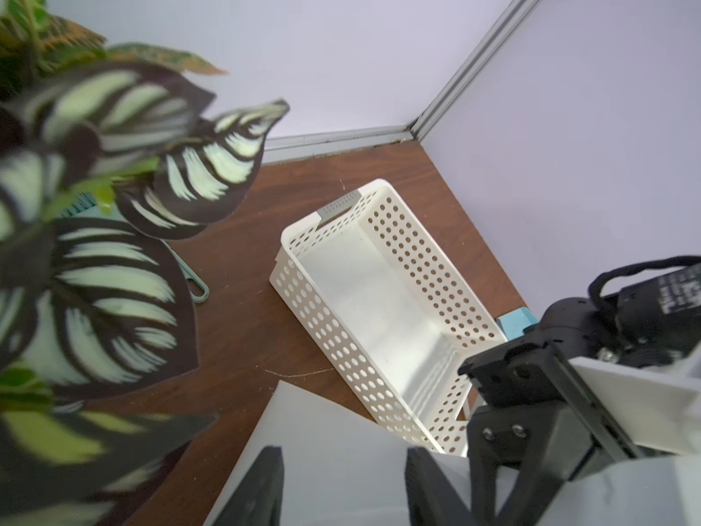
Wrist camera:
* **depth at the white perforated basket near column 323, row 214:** 34 centimetres
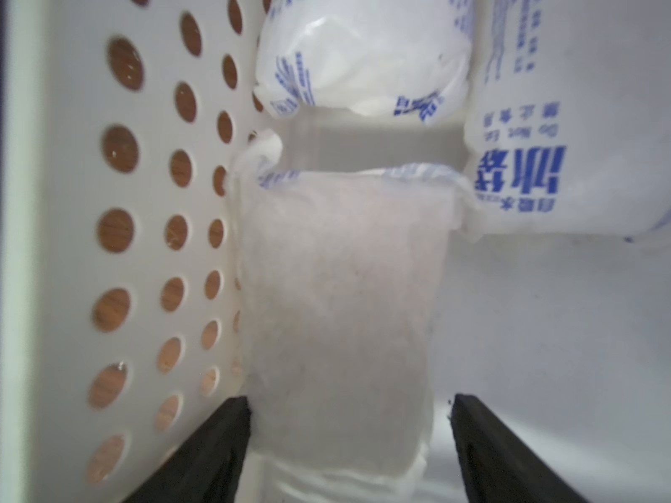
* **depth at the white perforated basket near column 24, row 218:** 5 centimetres
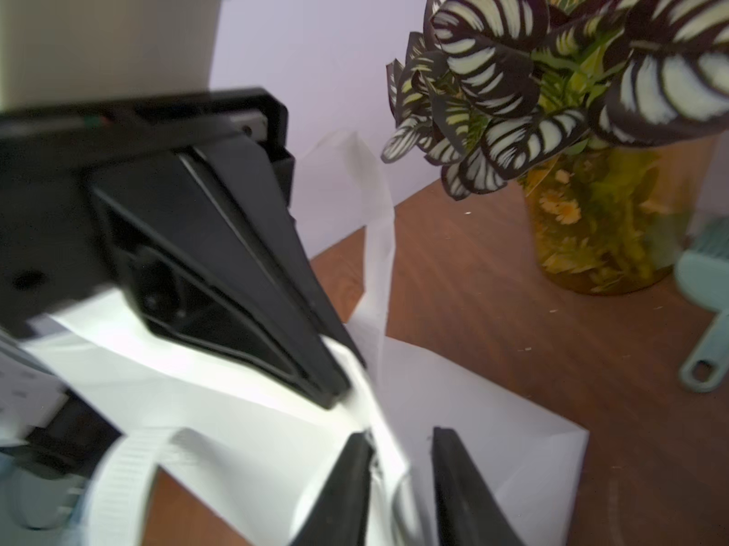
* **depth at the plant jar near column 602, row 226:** 26 centimetres
